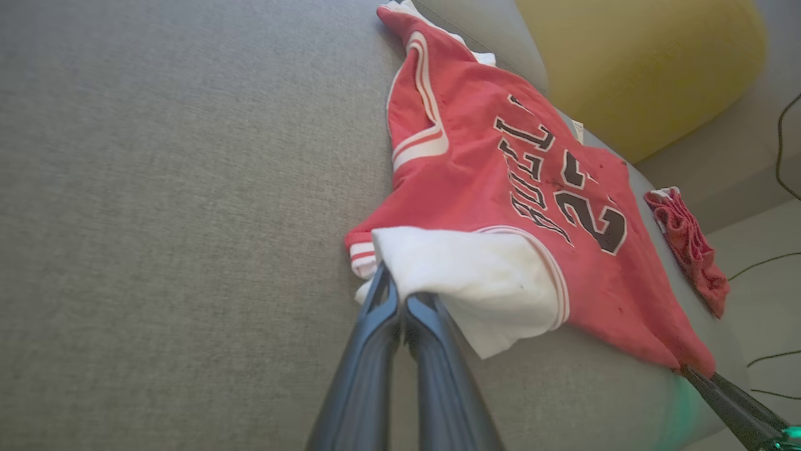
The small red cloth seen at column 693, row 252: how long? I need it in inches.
7.9in
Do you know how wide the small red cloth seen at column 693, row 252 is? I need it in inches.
1.8in
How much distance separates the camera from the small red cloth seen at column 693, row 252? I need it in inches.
16.3in
